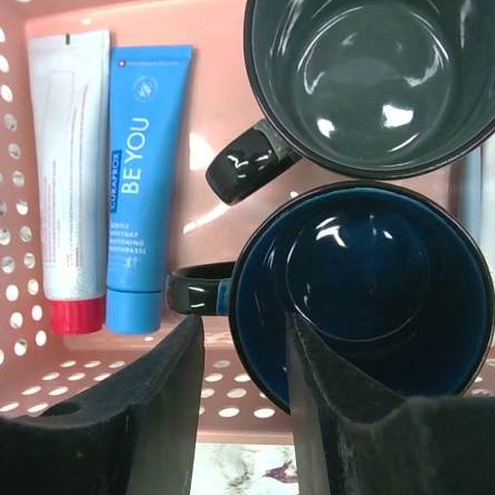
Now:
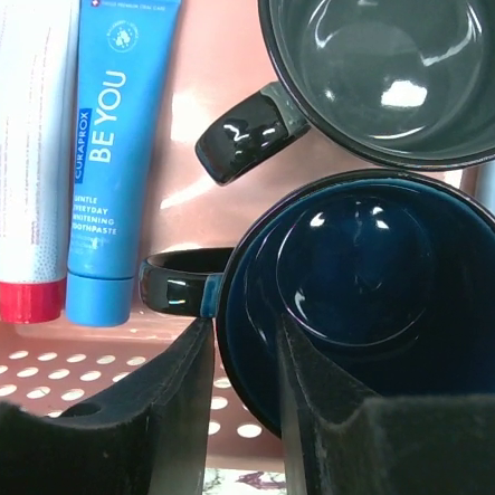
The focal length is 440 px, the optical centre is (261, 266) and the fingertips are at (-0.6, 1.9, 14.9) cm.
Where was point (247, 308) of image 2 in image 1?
[259, 309]
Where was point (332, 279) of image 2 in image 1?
[336, 282]
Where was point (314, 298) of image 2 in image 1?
[321, 300]
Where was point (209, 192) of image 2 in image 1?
[224, 215]
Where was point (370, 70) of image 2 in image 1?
[356, 99]
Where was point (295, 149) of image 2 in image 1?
[293, 172]
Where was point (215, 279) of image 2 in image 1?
[226, 284]
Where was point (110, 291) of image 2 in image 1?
[142, 302]
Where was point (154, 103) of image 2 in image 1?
[173, 142]
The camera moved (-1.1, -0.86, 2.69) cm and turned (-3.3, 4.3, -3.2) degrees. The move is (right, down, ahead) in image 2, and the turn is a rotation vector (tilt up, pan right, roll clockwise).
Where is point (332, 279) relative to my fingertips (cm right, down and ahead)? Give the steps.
In image 1: (336, 282)
Lens distortion: small
Without the rotation = (336, 282) rotated by (3.3, -4.3, 3.2) degrees = (302, 260)
Parallax in x = 302 - 332 = -30 px
Pixels from centre = 302 - 261 = 41 px
Depth = (focal length * move right - pixels from centre * move ahead) / parallax = (440 * (-1.1) - 41 * 2.69) / (-30) = (-484 - 110.29) / (-30) = -594.29 / (-30) = 19.8 cm
Right of the camera = (x - centre x) * depth / focal length = (332 - 261) * 19.8 / 440 = 3.2 cm
Down from the camera = (y - centre y) * depth / focal length = (279 - 266) * 19.8 / 440 = 0.6 cm
Offset = (right, down, depth) - fingertips = (3.2, 0.6, 19.8) - (-0.6, 1.9, 14.9) = (3.8, -1.3, 4.9) cm
Between the fingers? no
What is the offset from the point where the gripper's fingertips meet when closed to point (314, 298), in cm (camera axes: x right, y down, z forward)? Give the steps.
In image 1: (321, 300)
Lens distortion: small
Without the rotation = (321, 300) rotated by (3.3, -4.3, 3.2) degrees = (286, 277)
Parallax in x = 286 - 314 = -28 px
Pixels from centre = 286 - 261 = 25 px
Depth = (focal length * move right - pixels from centre * move ahead) / parallax = (440 * (-1.1) - 25 * 2.69) / (-28) = (-484 - 67.25) / (-28) = -551.25 / (-28) = 19.7 cm
Right of the camera = (x - centre x) * depth / focal length = (314 - 261) * 19.7 / 440 = 2.4 cm
Down from the camera = (y - centre y) * depth / focal length = (298 - 266) * 19.7 / 440 = 1.4 cm
Offset = (right, down, depth) - fingertips = (2.4, 1.4, 19.7) - (-0.6, 1.9, 14.9) = (3.0, -0.5, 4.8) cm
Between the fingers? no
